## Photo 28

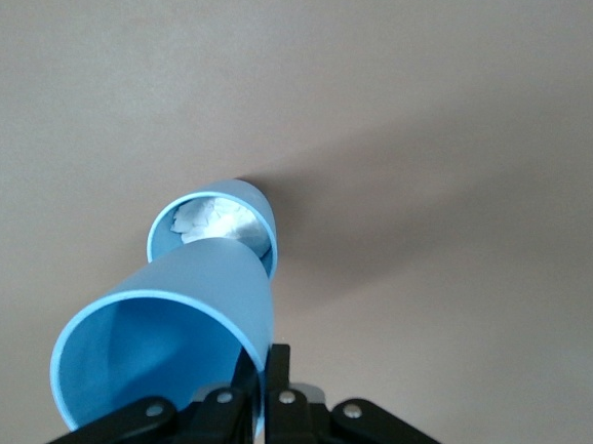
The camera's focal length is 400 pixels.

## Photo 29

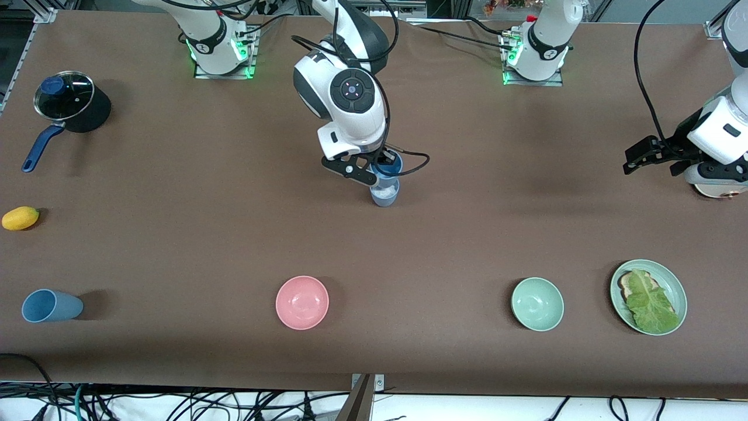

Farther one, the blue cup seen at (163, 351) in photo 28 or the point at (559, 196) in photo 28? the point at (559, 196) in photo 28
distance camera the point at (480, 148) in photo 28 around 32.3cm
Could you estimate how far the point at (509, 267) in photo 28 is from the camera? around 35.3cm
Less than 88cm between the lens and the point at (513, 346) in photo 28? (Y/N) Y
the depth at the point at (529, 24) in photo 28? around 29.7cm
